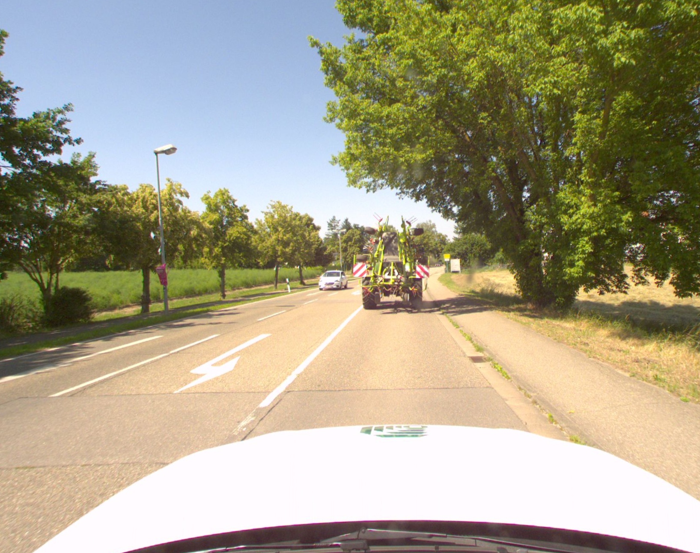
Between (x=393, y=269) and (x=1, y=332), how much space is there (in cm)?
1390

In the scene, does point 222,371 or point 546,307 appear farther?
point 546,307

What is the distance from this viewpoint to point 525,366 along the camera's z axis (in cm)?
597

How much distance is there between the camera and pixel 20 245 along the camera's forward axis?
1756cm

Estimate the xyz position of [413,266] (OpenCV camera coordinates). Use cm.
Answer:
(237, -36, 1493)

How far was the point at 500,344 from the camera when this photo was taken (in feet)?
25.4

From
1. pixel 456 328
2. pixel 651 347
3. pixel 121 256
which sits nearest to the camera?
pixel 651 347

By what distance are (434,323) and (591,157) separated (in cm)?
560

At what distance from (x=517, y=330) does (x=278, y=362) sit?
17.4ft

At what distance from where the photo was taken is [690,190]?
23.0ft

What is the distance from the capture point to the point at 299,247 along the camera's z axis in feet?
147

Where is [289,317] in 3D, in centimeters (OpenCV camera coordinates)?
(-195, 134, 1410)

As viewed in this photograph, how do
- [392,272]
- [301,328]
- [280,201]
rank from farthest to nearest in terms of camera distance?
[280,201]
[392,272]
[301,328]

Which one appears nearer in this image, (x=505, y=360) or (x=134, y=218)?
(x=505, y=360)

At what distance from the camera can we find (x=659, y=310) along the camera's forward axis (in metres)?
20.6

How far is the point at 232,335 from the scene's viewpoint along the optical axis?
10478 mm

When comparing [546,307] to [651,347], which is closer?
[651,347]

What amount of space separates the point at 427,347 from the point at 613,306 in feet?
63.3

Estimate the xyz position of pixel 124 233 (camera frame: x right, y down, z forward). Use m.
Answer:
(-10.51, -2.05, 20.67)

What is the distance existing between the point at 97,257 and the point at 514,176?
1866 centimetres

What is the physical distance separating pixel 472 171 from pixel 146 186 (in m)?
17.4

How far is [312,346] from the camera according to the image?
857 cm

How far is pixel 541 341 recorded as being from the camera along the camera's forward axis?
24.7 ft
